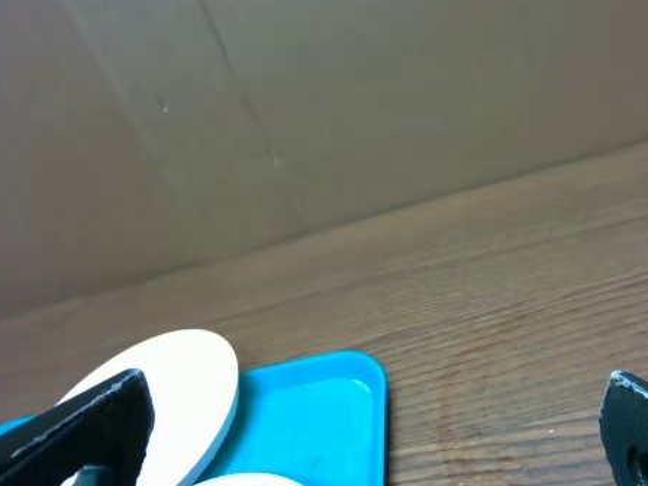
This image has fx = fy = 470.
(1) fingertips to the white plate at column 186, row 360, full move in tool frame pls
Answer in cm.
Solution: left 17.1 / down 21.6 / forward 25.9
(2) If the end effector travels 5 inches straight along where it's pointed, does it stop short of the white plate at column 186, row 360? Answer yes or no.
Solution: Yes.
